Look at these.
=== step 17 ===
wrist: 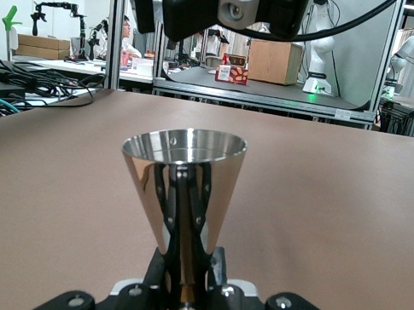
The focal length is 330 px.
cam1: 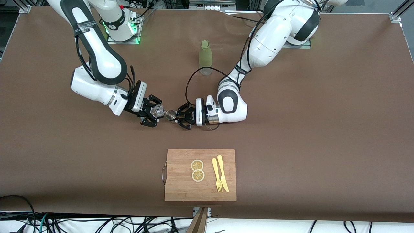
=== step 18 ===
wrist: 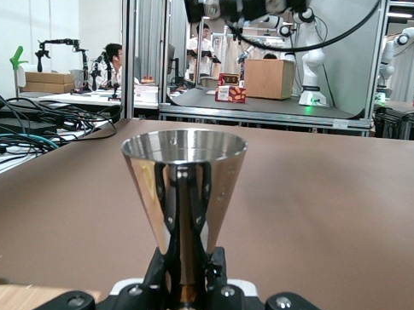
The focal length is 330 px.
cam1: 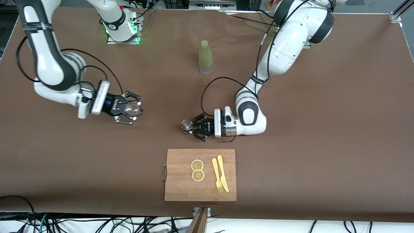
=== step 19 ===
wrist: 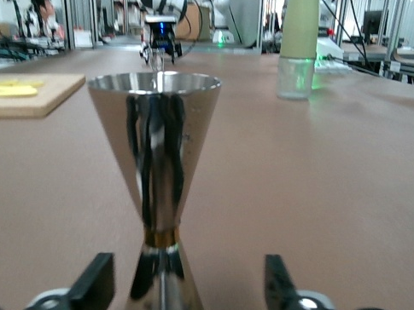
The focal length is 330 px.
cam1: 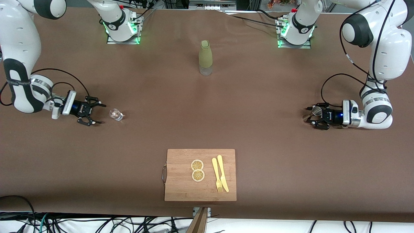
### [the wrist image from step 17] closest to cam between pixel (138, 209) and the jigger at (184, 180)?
jigger at (184, 180)

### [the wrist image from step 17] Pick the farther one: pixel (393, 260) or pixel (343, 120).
pixel (343, 120)

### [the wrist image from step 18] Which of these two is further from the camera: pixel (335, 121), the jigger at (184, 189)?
pixel (335, 121)

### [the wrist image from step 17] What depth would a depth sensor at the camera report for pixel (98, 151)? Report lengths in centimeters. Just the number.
54.3

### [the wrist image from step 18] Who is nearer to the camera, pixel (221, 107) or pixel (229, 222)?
pixel (229, 222)

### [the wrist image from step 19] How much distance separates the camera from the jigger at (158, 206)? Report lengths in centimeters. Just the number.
11.3

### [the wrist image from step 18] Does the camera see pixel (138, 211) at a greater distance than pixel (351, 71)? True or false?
false

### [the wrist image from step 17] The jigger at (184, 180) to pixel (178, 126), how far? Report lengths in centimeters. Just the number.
69.7

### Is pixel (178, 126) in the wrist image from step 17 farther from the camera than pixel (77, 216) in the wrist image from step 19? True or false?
true

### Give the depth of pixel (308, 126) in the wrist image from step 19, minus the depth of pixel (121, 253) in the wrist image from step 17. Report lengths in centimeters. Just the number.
19.2

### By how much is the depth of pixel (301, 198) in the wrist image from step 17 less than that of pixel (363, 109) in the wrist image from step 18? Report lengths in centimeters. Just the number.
136.6

